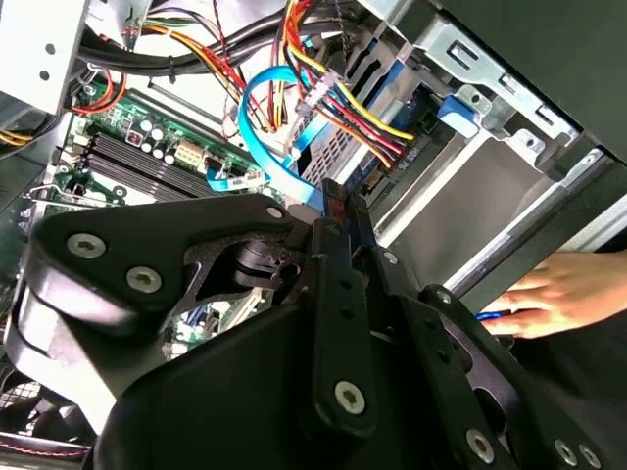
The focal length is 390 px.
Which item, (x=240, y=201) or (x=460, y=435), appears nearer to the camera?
(x=460, y=435)

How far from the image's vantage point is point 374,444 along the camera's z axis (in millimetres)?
67

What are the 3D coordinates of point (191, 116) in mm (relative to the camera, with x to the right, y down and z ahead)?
(-95, -93, 305)

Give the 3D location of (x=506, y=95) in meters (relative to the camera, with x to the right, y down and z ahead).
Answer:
(0.074, -0.053, 0.147)

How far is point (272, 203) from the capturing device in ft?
0.387

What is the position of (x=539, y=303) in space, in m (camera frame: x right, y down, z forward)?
(0.249, 0.077, 0.421)

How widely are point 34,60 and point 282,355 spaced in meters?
0.135

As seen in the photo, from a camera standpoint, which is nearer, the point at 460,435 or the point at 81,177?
the point at 460,435

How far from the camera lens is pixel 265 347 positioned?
76 millimetres

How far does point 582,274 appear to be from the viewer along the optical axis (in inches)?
16.78

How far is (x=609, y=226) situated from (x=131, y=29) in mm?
487

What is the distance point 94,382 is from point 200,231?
37 millimetres

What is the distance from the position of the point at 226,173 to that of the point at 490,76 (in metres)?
0.228

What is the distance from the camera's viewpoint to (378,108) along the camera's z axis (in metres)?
0.181

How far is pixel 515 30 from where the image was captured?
129mm

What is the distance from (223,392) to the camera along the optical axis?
0.063m

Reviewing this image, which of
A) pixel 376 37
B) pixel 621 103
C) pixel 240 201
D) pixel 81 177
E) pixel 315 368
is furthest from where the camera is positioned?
pixel 81 177

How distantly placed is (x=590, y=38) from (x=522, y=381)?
0.119m

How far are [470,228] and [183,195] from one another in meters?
0.229

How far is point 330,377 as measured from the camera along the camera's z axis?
0.066 m

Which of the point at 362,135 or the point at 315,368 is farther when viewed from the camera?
the point at 362,135

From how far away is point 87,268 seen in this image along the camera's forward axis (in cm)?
6.6

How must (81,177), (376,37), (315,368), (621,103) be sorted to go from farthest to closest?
(81,177) > (376,37) > (621,103) > (315,368)
